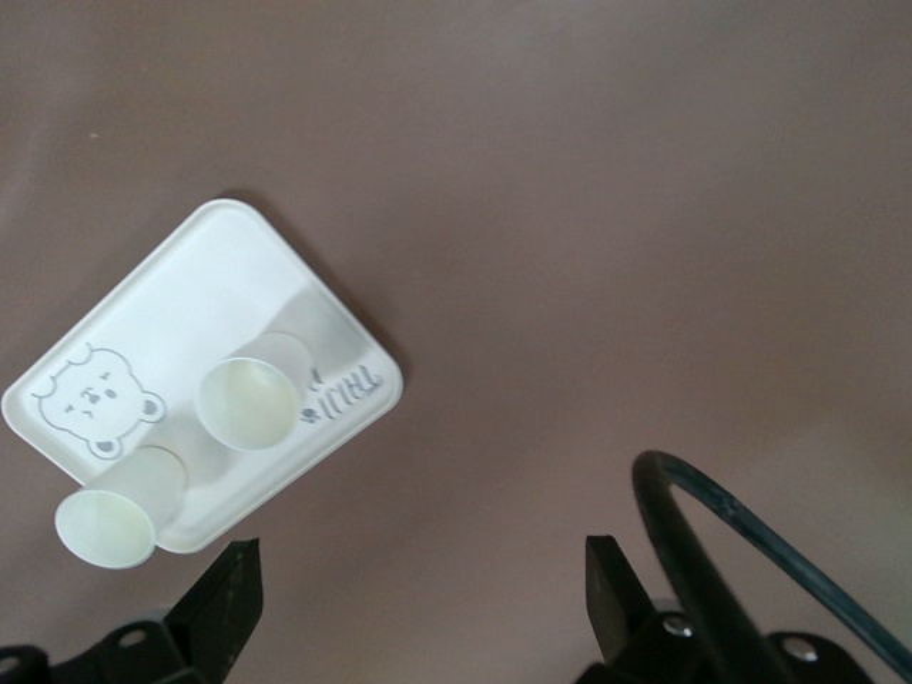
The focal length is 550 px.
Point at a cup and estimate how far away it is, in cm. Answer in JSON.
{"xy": [109, 523], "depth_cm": 42.4}
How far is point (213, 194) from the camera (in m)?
0.423
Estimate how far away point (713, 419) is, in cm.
49.7
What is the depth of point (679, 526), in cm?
10.0
